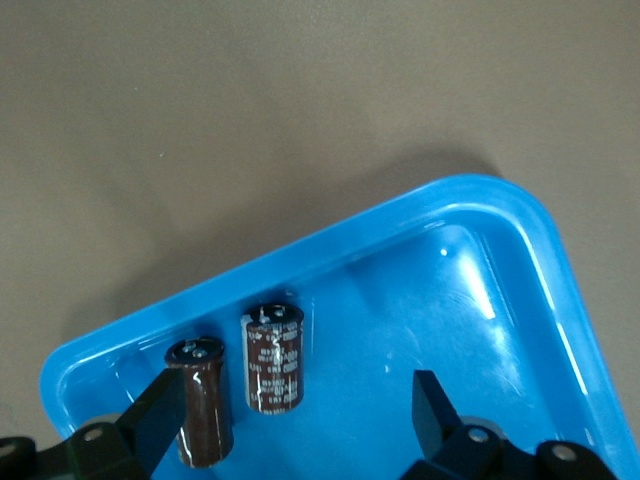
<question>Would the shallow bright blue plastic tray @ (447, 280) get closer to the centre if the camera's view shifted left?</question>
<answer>no</answer>
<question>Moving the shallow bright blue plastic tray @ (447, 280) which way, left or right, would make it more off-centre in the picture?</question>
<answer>right</answer>
